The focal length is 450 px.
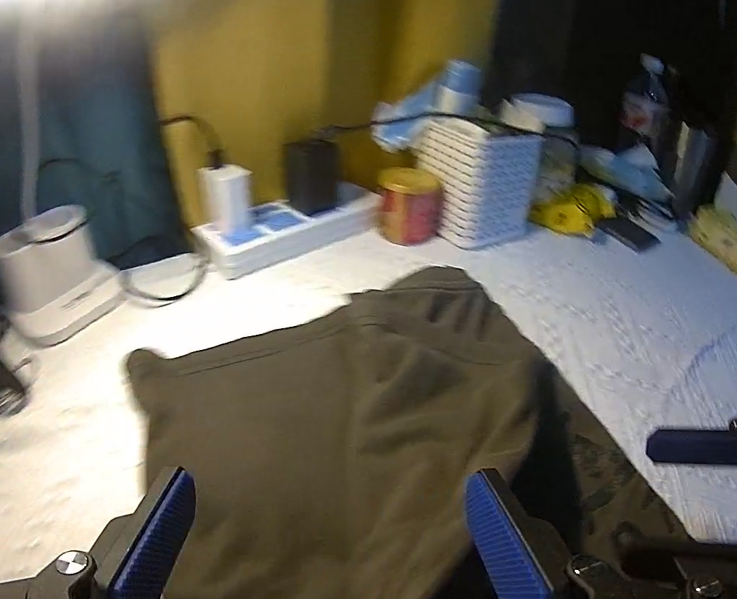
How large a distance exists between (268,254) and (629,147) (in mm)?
537

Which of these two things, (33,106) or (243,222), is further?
(243,222)

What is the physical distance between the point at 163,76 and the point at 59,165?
0.11m

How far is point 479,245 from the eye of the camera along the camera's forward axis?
0.44 m

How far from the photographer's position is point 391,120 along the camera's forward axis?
1.386 ft

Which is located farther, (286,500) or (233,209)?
(233,209)

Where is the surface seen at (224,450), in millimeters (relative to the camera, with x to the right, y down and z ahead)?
(-75, 78, 216)

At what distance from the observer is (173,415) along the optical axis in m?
0.23

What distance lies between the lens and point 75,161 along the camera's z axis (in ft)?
1.01

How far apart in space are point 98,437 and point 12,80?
0.894 feet

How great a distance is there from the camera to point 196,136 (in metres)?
0.35

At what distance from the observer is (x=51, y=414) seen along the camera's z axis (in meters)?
0.23

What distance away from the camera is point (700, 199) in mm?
534

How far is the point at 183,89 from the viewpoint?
0.33 meters

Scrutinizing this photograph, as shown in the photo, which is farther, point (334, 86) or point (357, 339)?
point (334, 86)

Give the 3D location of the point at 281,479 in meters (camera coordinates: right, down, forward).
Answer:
(-0.043, 0.089, 0.207)

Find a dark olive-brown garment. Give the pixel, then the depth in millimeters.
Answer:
(336, 446), 233 millimeters

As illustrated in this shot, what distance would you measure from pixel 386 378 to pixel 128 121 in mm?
300
